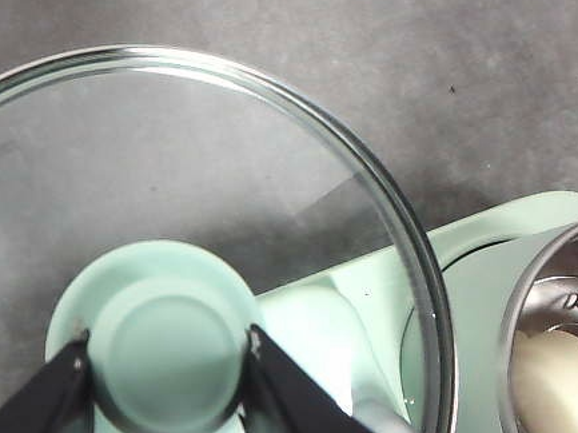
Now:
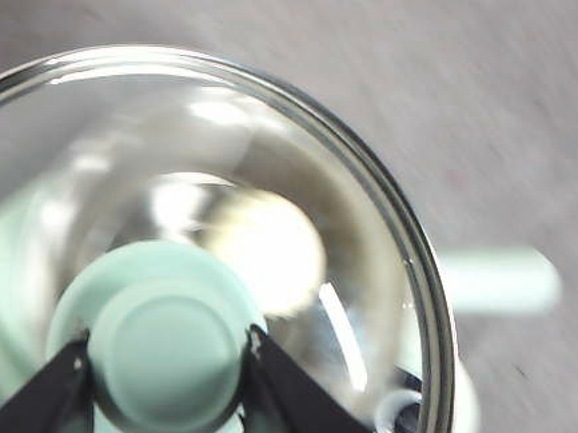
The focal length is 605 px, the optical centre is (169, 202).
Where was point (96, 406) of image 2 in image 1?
moved
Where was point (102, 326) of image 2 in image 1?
moved
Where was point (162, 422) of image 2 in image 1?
moved
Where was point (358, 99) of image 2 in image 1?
out of view
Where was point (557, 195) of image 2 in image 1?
out of view
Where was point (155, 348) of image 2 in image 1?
moved
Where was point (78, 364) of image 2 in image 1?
on the gripper
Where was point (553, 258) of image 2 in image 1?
out of view
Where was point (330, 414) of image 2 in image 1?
on the gripper
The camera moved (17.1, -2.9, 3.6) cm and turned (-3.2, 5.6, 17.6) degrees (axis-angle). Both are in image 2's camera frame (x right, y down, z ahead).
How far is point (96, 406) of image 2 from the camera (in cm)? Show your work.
In image 1: it moved, so can't triangulate
Depth ≈ 10.9 cm
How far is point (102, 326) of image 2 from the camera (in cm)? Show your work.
In image 1: it moved, so can't triangulate
Depth ≈ 10.8 cm
